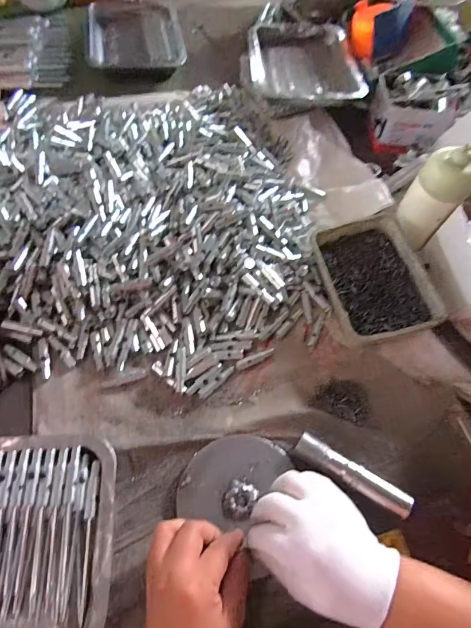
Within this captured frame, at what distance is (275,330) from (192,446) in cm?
17.3

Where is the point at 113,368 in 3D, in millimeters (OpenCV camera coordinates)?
(-146, 65, 445)

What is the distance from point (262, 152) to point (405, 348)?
1.211 ft

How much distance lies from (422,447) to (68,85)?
84.1cm

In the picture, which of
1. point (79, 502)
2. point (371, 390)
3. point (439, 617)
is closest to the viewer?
point (439, 617)

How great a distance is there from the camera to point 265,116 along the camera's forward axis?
70.1 centimetres

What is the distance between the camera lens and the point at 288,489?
12.80 inches

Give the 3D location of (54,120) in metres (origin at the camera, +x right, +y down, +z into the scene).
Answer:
(-0.310, -0.331, 0.637)

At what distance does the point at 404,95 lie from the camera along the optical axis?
66.0 centimetres

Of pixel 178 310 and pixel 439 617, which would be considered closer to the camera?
pixel 439 617

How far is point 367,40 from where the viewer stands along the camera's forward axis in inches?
27.85

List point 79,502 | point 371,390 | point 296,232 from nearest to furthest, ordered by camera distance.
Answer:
point 79,502, point 371,390, point 296,232

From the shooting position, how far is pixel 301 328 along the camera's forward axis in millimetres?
485

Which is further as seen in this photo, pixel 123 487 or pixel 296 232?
pixel 296 232

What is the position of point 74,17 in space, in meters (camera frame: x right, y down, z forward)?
(-0.358, -0.658, 0.826)

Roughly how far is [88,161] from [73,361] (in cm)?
29.5

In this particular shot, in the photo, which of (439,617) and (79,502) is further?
(79,502)

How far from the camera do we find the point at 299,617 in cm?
33.1

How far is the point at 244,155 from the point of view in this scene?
1.911 ft

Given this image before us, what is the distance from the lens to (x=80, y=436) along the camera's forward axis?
15.09 inches

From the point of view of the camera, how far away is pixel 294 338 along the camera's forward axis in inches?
18.79

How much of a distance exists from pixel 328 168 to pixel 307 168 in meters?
0.04

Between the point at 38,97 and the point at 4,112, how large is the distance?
0.214 ft
